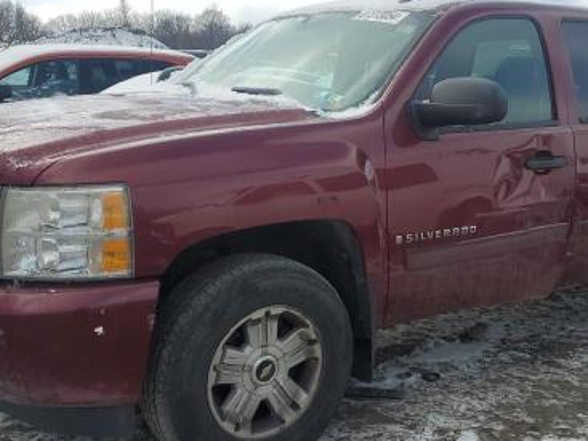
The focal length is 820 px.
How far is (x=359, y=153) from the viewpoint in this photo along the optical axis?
306 cm

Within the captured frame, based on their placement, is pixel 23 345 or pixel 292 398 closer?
pixel 23 345

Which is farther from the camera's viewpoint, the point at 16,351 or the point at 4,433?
the point at 4,433

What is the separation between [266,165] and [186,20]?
48.9 metres

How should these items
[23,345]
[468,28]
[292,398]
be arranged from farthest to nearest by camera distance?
[468,28] → [292,398] → [23,345]

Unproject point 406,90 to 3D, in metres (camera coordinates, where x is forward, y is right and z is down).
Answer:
(3.26, 0.45, -0.52)

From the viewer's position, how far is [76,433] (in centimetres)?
270

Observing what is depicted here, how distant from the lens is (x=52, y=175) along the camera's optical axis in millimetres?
2538

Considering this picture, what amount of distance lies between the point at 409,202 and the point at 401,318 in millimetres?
499

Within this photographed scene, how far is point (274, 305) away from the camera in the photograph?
9.38 ft

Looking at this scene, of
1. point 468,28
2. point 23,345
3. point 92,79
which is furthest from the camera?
point 92,79

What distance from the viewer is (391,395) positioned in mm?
3698

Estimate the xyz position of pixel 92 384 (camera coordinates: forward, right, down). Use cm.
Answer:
(263, -63, 51)

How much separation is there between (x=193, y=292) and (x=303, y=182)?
55cm

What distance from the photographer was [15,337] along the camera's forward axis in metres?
2.54

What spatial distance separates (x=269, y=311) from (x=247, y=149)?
57cm

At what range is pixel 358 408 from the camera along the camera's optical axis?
3.59 metres

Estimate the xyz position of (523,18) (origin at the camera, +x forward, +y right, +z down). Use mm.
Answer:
(3834, 1086, -958)

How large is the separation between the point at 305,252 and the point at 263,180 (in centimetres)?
51

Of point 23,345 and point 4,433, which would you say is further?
point 4,433

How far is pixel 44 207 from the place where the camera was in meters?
2.55

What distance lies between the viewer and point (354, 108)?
322cm

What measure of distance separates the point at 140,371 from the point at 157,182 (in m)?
0.61
